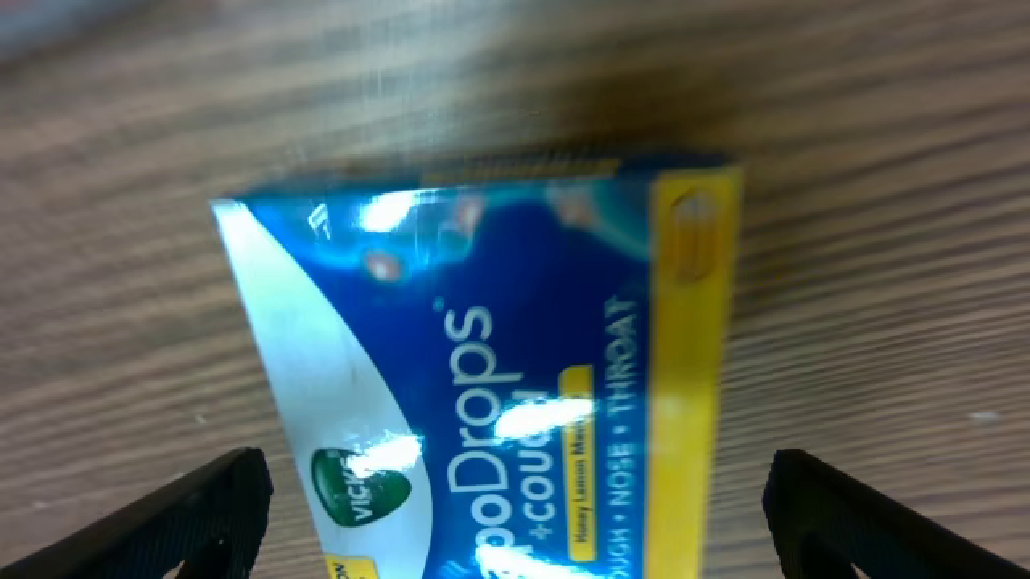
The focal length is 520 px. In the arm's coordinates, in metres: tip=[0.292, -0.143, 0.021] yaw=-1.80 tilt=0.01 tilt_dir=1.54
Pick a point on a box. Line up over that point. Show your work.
Box: at (488, 296)
Spot straight below the gripper: (509, 467)
Gap right in the picture ≈ -0.004 m
Gap up in the picture ≈ 0.034 m
Picture right, in the arm's axes = (cos(yaw), sin(yaw)) = (cos(-1.80), sin(-1.80)) = (-0.227, -0.974)
Picture up, in the arm's axes = (-sin(yaw), cos(yaw)) = (0.974, -0.227)
Move = gap right * picture right + gap up * picture up = -0.004 * (-0.227, -0.974) + 0.034 * (0.974, -0.227) = (0.034, -0.004) m
New position = tip + move = (0.292, -0.143) + (0.034, -0.004) = (0.326, -0.147) m
Distance to move = sqrt(0.034^2 + (-0.004)^2) = 0.034 m
Lined up to begin with (within 0.02 m)? 0.034 >= 0.02, so no
